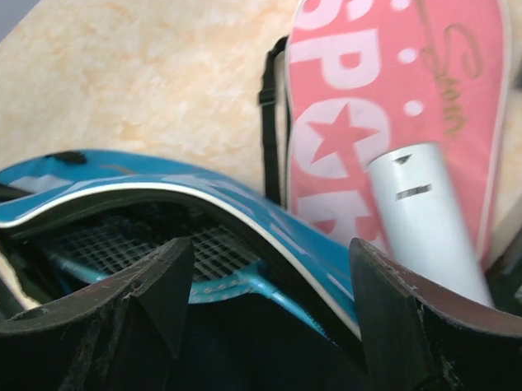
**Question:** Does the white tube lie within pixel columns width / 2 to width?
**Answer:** yes

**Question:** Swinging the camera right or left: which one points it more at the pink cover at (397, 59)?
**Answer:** right

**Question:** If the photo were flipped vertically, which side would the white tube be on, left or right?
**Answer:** right

